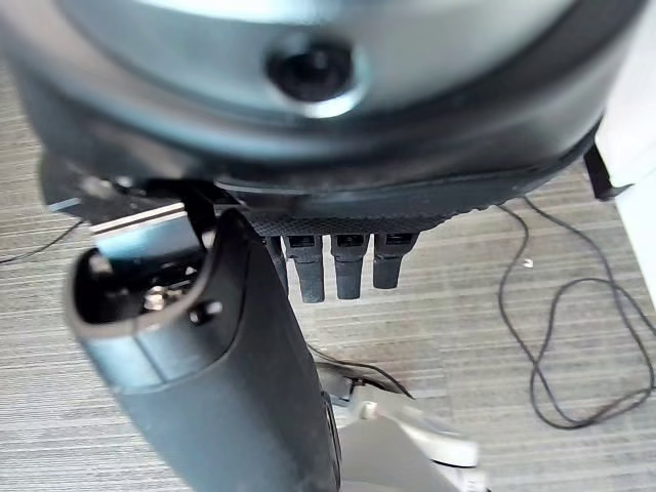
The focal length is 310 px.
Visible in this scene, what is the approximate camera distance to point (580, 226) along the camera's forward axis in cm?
70.4

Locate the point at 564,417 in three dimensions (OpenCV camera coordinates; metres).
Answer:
(0.466, 0.322, 0.614)

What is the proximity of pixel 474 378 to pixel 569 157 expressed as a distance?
0.686 meters

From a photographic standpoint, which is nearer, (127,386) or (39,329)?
(127,386)

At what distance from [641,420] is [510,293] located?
1.105ft

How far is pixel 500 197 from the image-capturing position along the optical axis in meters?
0.069

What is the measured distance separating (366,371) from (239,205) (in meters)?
0.641

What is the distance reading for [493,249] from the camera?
0.705 metres

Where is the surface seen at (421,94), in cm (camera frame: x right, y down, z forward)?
(1.5, -2.5, 4.9)

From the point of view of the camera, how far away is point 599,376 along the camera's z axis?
2.054ft

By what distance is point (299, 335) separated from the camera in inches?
3.01

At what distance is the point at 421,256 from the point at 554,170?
66.9 centimetres

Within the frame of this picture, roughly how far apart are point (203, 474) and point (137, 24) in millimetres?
78

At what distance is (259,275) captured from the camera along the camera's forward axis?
63mm

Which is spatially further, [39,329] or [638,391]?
[39,329]

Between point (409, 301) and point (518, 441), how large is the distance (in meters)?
0.333

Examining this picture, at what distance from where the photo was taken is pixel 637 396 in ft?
2.008

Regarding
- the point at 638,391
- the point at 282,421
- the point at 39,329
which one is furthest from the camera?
the point at 39,329

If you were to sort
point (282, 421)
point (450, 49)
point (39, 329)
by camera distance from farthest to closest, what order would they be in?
point (39, 329) > point (282, 421) > point (450, 49)

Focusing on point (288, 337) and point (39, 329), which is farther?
point (39, 329)

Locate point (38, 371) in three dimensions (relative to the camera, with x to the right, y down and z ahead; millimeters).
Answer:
(-666, 266, 703)

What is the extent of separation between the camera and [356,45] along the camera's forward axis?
44mm

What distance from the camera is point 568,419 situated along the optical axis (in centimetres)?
61.3
